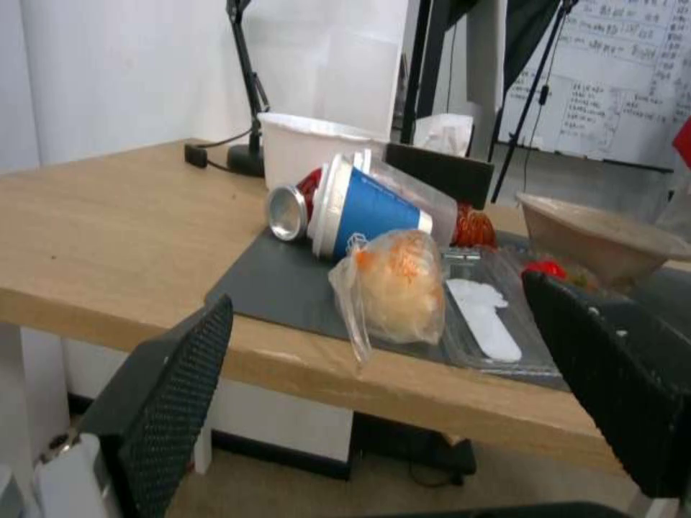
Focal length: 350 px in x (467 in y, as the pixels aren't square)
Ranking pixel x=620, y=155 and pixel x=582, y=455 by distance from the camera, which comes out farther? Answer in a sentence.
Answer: Of pixel x=620, y=155 and pixel x=582, y=455, the one with the larger depth is pixel x=620, y=155.
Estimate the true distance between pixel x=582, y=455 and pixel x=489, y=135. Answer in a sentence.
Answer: A string stretched from pixel x=582, y=455 to pixel x=489, y=135 would measure 256.6 cm.
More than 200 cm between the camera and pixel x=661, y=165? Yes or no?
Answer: Yes
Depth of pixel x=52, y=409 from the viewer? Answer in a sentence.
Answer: Seen from the camera, pixel x=52, y=409 lies at a depth of 101.4 cm.
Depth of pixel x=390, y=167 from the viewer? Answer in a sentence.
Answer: Measured from the camera, pixel x=390, y=167 is 43.2 cm away.
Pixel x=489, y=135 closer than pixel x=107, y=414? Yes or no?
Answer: No
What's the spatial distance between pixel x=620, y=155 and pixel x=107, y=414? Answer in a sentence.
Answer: The segment joining pixel x=620, y=155 and pixel x=107, y=414 has a length of 314.2 cm.
